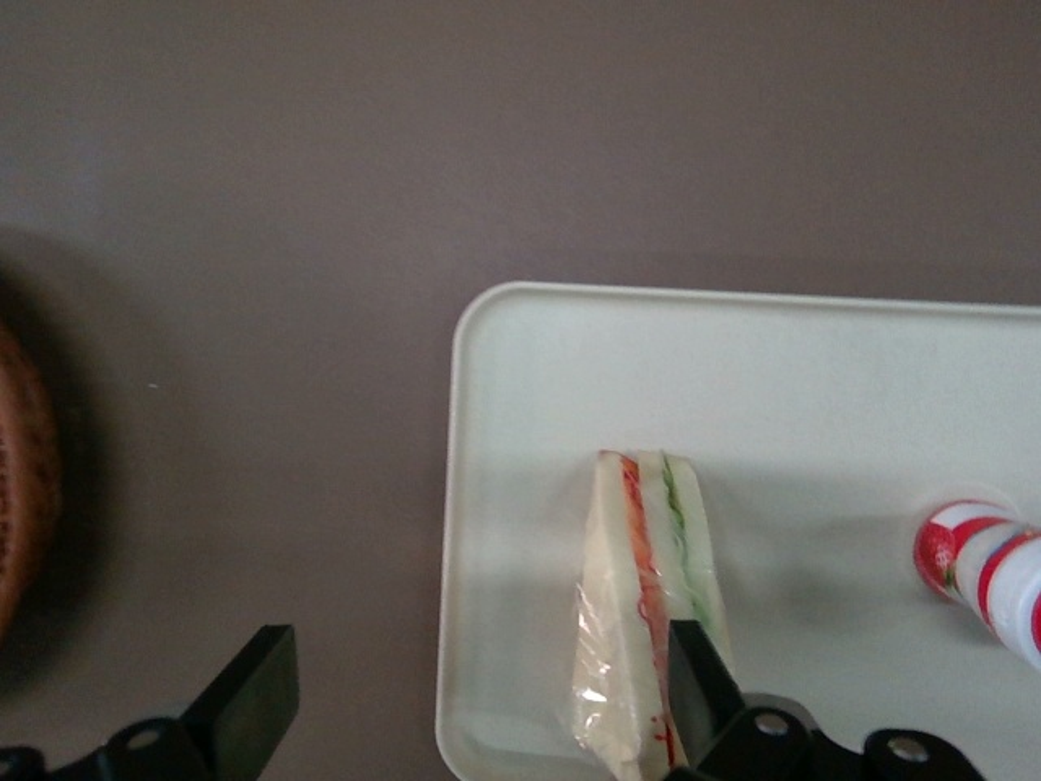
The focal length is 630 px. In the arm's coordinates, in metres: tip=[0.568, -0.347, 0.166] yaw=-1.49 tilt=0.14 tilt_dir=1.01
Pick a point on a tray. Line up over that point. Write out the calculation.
Tray: pixel (830, 418)
Going straight down, the gripper lands at: (535, 475)
Error right in the image ≈ 0.145 m
Error up in the image ≈ 0.028 m
Image right, in the arm's axes = (cos(yaw), sin(yaw)) = (cos(-1.49), sin(-1.49)) = (0.081, -0.997)
Image up, in the arm's axes = (-sin(yaw), cos(yaw)) = (0.997, 0.081)
Move = error right × image right + error up × image up = 0.145 × (0.081, -0.997) + 0.028 × (0.997, 0.081) = (0.040, -0.142) m
Goal = tip + move = (0.568, -0.347) + (0.040, -0.142) = (0.608, -0.489) m
Distance to move = √(0.040² + (-0.142)²) = 0.148 m
Lined up already (within 0.02 m)? 0.148 ≥ 0.02, so no
